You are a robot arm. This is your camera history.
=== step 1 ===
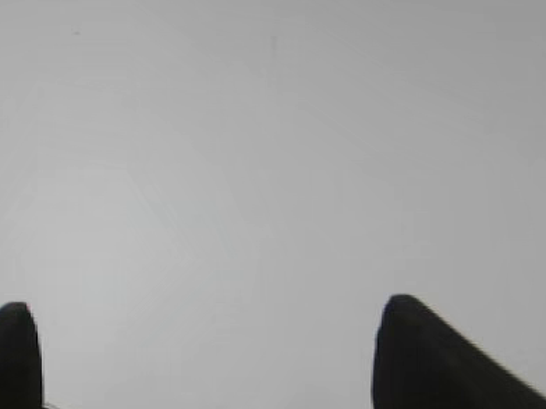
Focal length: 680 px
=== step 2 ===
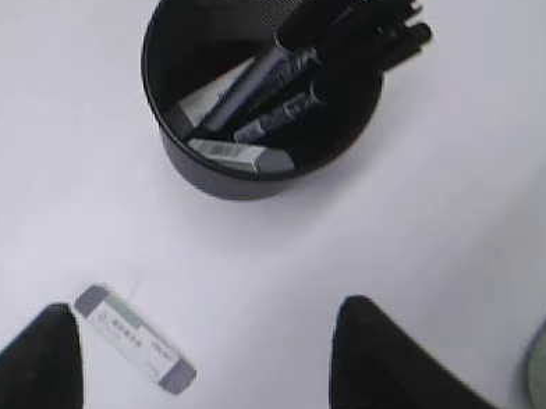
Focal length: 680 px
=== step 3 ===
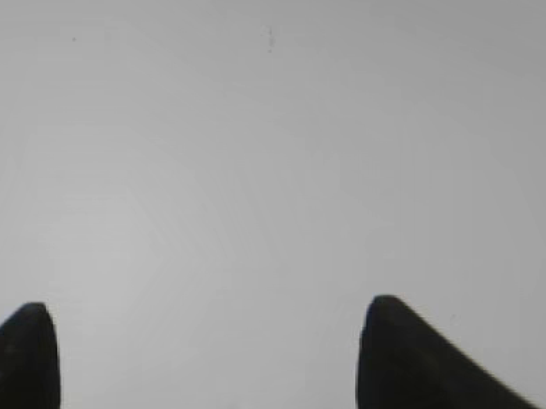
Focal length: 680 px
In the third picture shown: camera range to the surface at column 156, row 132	15 in
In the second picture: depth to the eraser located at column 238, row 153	10 in
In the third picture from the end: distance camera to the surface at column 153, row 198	14 in
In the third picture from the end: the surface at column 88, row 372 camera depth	12 in
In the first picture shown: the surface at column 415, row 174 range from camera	15 in
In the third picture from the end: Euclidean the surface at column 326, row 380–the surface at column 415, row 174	5 in
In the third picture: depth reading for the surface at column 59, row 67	15 in
